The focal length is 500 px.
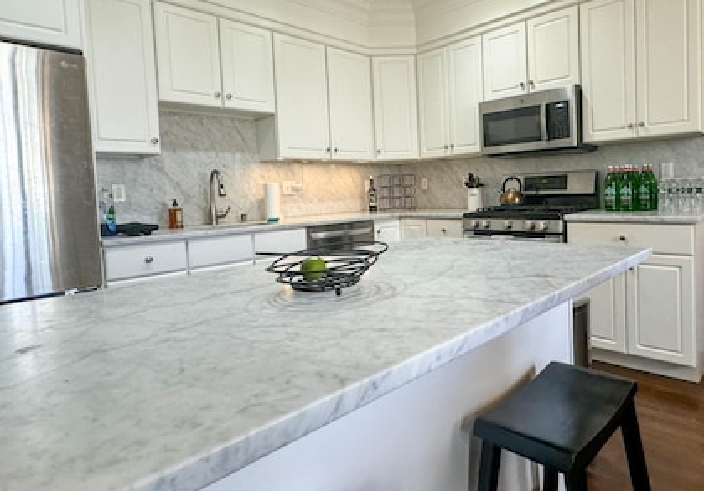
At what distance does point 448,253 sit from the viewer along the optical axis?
1.52 metres

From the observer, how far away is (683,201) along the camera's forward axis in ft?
9.33

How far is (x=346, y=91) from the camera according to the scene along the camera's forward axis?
4.02m

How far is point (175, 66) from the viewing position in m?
3.15

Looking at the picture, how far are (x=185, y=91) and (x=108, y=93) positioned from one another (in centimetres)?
43

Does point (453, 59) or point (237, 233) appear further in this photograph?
point (453, 59)

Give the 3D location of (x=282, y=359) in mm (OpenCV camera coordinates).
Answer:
(-86, 148, 667)

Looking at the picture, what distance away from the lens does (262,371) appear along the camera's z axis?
63cm

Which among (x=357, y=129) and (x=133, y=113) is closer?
(x=133, y=113)

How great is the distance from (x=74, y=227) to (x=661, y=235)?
2934mm

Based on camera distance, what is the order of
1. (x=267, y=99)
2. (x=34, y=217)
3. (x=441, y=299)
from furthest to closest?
1. (x=267, y=99)
2. (x=34, y=217)
3. (x=441, y=299)

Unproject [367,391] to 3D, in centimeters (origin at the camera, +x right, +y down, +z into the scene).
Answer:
(2, 17, 58)

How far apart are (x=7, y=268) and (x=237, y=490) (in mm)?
2027

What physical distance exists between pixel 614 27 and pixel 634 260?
232cm

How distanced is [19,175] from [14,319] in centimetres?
155

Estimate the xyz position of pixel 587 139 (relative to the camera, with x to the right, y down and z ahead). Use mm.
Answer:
(1539, -687, 3095)

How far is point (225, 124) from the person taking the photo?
3.71m

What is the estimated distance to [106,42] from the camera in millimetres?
2904

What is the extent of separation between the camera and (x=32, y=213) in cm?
236

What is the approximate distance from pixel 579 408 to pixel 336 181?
3462 millimetres

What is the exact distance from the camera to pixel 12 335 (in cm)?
91

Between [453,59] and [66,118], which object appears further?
[453,59]

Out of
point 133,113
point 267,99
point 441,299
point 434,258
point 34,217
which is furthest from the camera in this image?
point 267,99
